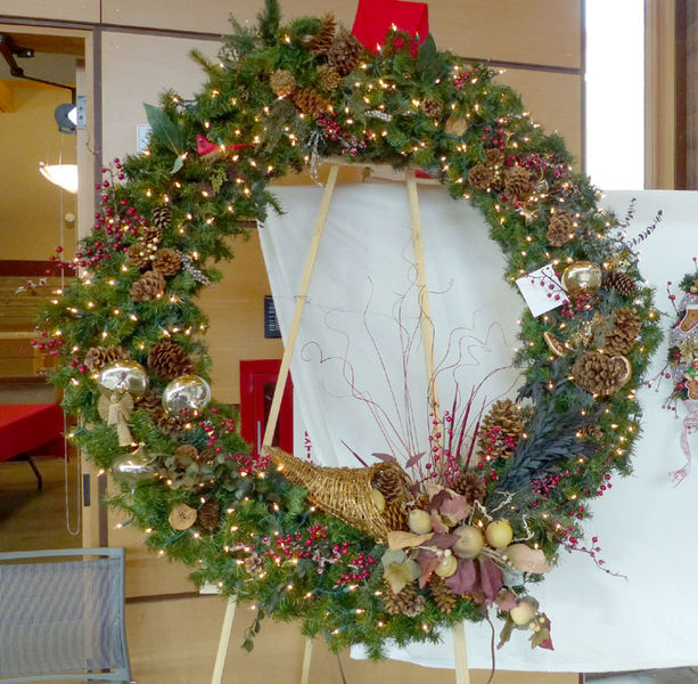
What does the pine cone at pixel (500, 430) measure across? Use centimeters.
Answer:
roughly 8.4 centimeters
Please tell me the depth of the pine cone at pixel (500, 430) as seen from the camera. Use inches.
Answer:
roughly 76.9 inches
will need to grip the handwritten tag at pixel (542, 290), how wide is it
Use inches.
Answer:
roughly 3.4 inches
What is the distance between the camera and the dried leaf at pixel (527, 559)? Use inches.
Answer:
roughly 68.4 inches
